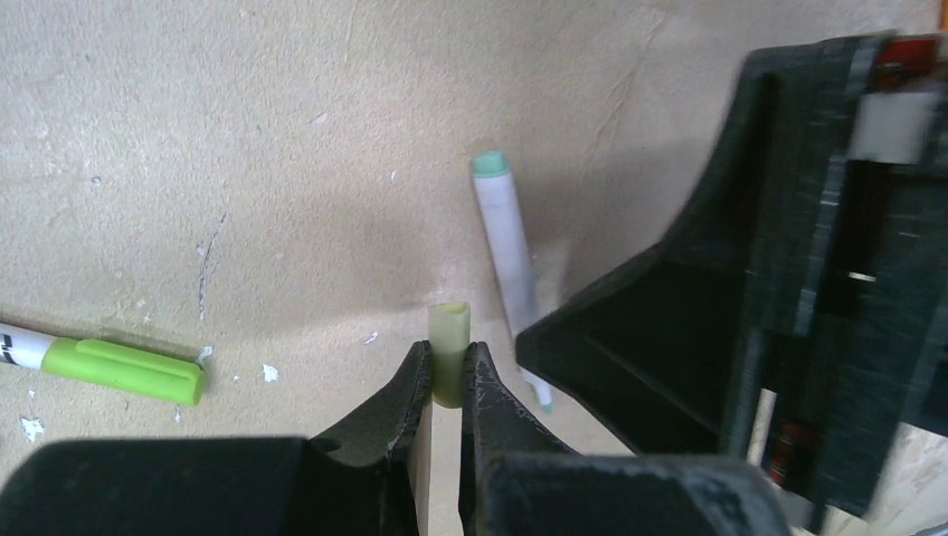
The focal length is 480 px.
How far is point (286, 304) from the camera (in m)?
0.16
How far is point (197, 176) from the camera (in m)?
0.14
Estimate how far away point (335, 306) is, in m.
0.17
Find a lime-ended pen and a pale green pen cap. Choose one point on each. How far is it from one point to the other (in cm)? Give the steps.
Lime-ended pen: pixel (96, 362), depth ~ 14.1 cm
Pale green pen cap: pixel (489, 164), depth ~ 15.9 cm
Offset across the image ~ 13.2 cm
Depth offset = 15.9 - 14.1 = 1.8 cm
Distance = sqrt(offset across the image**2 + depth offset**2) = sqrt(13.2**2 + 1.8**2) = 13.3 cm
